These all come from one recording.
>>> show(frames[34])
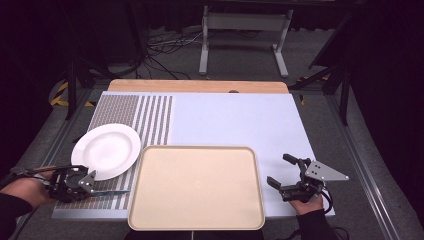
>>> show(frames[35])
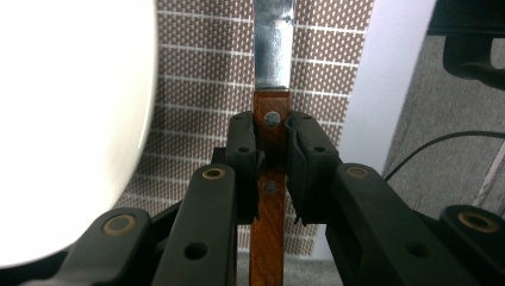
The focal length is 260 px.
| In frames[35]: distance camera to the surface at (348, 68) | 11.3 cm |
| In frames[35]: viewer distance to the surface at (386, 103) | 11.8 cm |
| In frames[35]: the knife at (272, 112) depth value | 9.6 cm |
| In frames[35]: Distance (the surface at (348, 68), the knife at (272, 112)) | 4.4 cm |
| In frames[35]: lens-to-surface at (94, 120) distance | 11.4 cm |
